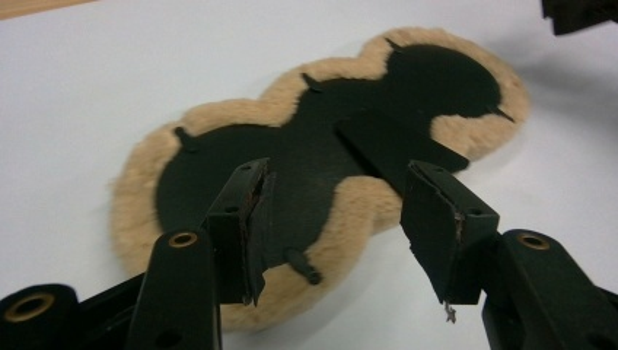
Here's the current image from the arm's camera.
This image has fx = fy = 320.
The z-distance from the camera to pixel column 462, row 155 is 7.5 inches.
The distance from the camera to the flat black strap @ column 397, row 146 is 7.3 inches.
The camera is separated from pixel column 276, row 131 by 7.4 inches.
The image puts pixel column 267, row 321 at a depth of 5.2 inches.
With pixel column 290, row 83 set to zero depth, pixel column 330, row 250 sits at -2.6 inches.
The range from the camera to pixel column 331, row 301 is 6.3 inches.
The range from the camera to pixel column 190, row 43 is 11.0 inches.
